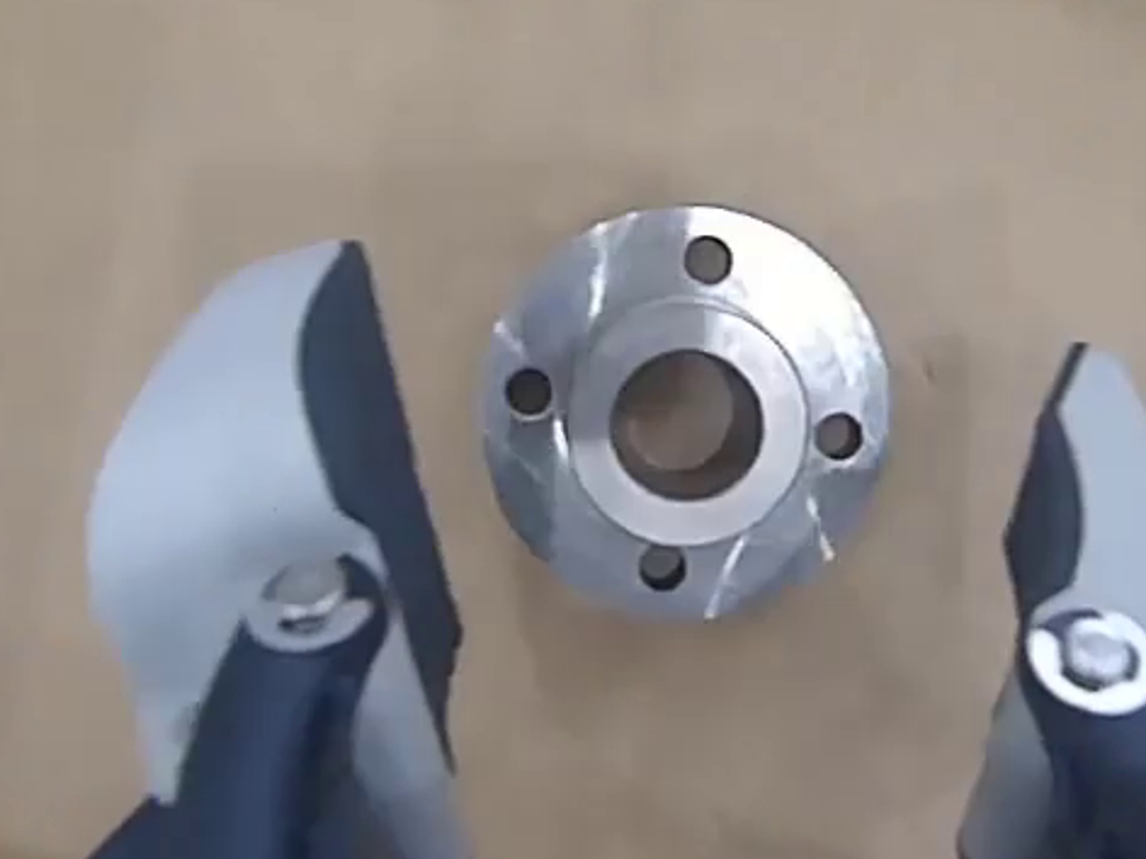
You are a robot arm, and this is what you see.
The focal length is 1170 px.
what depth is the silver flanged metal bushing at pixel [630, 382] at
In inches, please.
6.2 inches.
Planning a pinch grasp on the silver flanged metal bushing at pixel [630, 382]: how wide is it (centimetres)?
5.5 centimetres.
